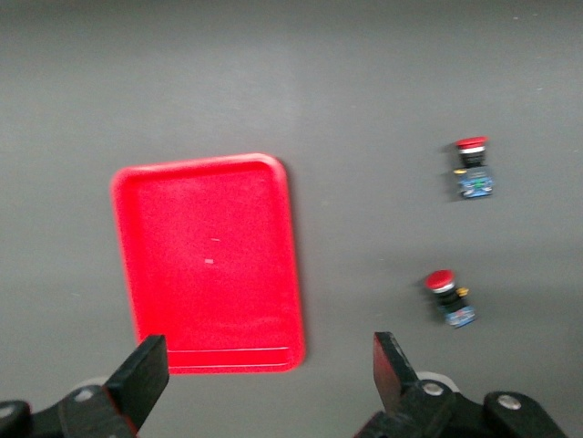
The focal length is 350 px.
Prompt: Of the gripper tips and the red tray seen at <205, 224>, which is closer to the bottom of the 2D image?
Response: the gripper tips

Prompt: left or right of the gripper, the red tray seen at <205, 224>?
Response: left

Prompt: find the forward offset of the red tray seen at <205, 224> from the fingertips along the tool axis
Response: 38.8 centimetres

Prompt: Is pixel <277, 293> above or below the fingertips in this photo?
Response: above

